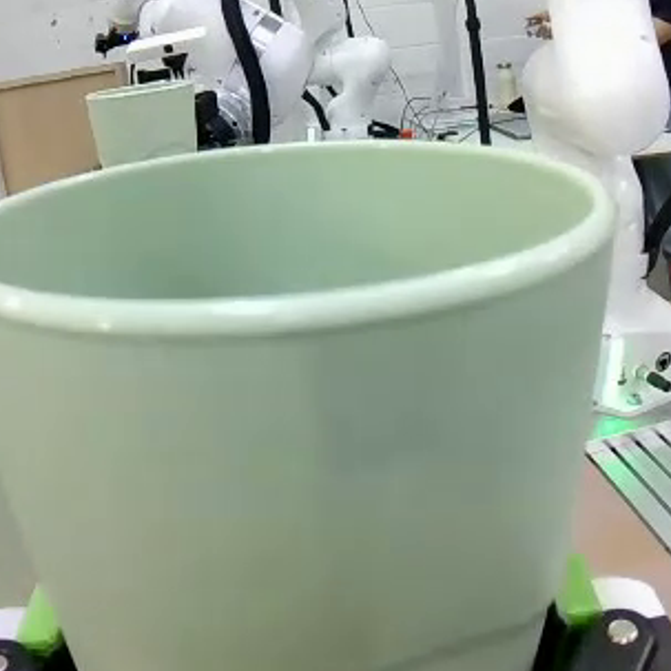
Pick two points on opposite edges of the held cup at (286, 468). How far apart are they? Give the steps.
True size ≈ 6.3 cm
Opposite edges: (0, 474), (580, 462)
Apparent size = √((580 - 0)² + (474 - 462)²) = 580 px
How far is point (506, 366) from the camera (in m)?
0.067
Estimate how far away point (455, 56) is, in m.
3.038
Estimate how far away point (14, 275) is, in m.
0.102
